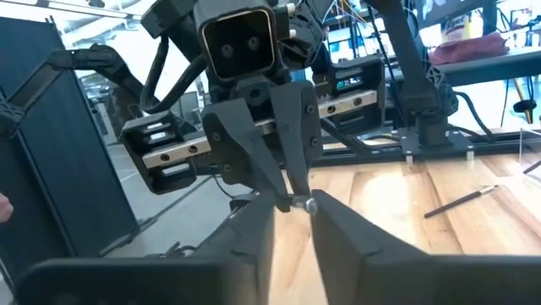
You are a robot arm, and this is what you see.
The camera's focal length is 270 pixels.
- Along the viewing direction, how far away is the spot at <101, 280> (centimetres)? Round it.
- 3 cm
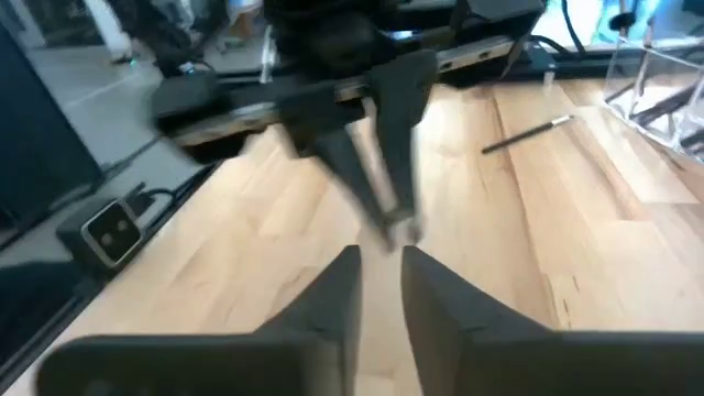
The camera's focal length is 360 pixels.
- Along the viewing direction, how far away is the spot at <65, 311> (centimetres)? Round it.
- 28 cm
